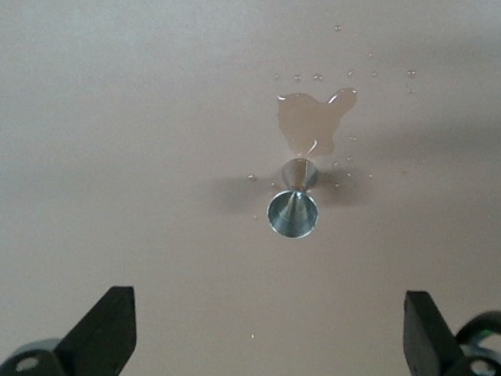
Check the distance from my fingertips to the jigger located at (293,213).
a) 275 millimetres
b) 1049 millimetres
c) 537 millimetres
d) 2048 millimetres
a) 275 millimetres
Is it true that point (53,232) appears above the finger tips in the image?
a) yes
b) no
a) yes
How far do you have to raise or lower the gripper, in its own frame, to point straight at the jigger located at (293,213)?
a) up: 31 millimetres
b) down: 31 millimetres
b) down: 31 millimetres
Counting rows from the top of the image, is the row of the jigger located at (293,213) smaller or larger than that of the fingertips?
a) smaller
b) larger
a) smaller
